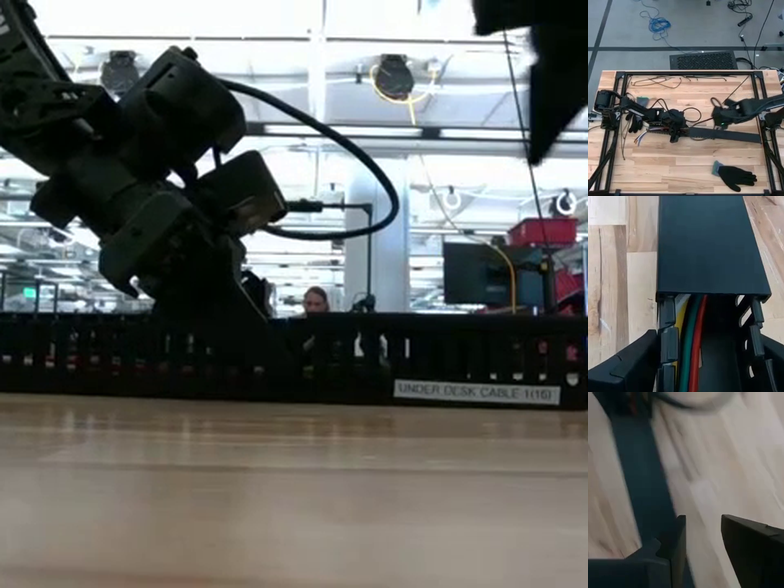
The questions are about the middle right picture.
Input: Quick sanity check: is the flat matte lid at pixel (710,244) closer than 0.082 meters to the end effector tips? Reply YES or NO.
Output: YES
